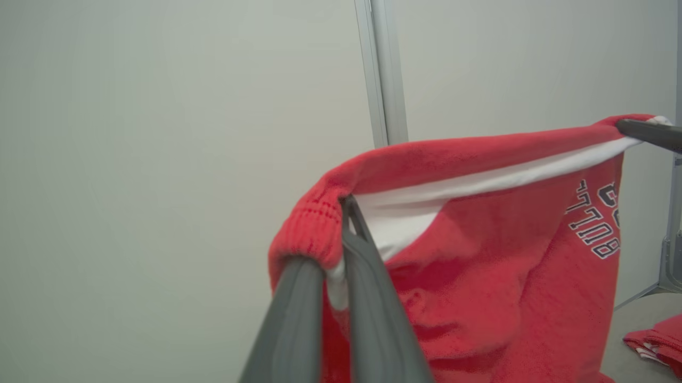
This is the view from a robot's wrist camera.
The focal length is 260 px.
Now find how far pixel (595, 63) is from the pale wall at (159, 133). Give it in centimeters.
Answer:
89.2cm.
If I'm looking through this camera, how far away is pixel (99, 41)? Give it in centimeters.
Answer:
32.4cm.
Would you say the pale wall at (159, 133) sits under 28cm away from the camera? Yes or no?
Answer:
No.
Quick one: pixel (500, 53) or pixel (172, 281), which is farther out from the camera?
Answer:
Pixel (500, 53).
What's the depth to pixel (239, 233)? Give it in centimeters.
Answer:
40.9cm.
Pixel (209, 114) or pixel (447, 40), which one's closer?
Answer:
Pixel (209, 114).
